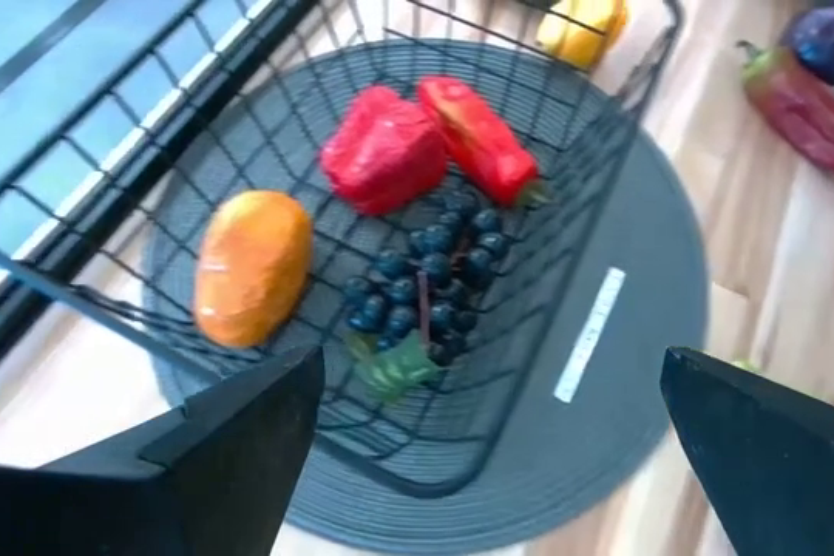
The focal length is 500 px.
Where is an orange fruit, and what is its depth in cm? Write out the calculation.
Location: (254, 266)
Edge pixels: (239, 347), (267, 191)
Span in the image = sqrt((267 - 239)**2 + (347 - 191)**2) = 158 px
Physical span ~ 8.8 cm
Depth = focal length * physical span / span in the image = 500 * 8.8 / 158 = 27.8 cm
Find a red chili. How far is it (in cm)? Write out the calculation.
Location: (479, 132)
Edge pixels: (451, 157), (498, 114)
Span in the image = sqrt((498 - 451)**2 + (157 - 114)**2) = 64 px
Physical span ~ 4.2 cm
Depth = focal length * physical span / span in the image = 500 * 4.2 / 64 = 32.8 cm
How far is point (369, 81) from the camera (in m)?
0.382
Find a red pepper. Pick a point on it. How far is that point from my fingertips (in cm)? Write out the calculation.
Where the fingertips would meet: pixel (505, 370), depth ~ 11.0 cm
Red pepper: pixel (380, 147), depth ~ 30.0 cm
Forward = object depth - fingertip depth = 30.0 - 11.0 = 19.0 cm
Right of the fingertips ~ -5.7 cm
Down from the fingertips ~ -10.0 cm
Distance = sqrt(forward**2 + right**2 + down**2) = sqrt(19.0**2 + (-5.7)**2 + (-10.0)**2) = 22.2 cm
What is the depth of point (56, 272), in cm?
30.1
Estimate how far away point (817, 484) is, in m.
0.068
